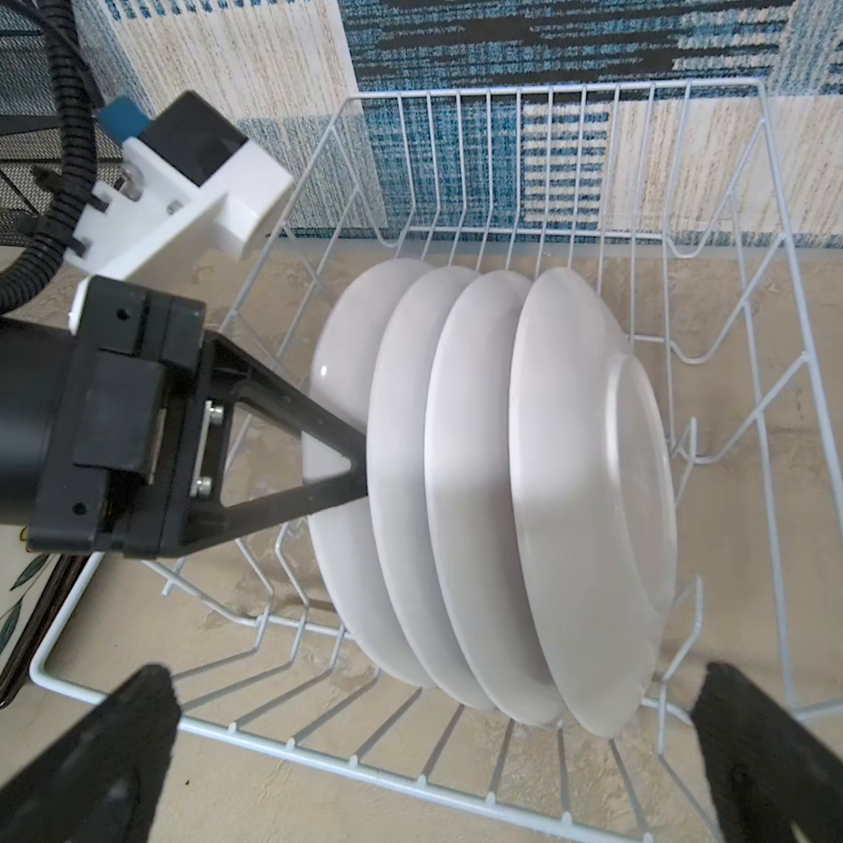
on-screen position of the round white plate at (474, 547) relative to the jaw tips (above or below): above
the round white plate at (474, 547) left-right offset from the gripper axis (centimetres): right 1.2
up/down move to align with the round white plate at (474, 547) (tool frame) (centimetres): down 4.1
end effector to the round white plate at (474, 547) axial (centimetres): 8.6
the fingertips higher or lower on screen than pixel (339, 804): higher
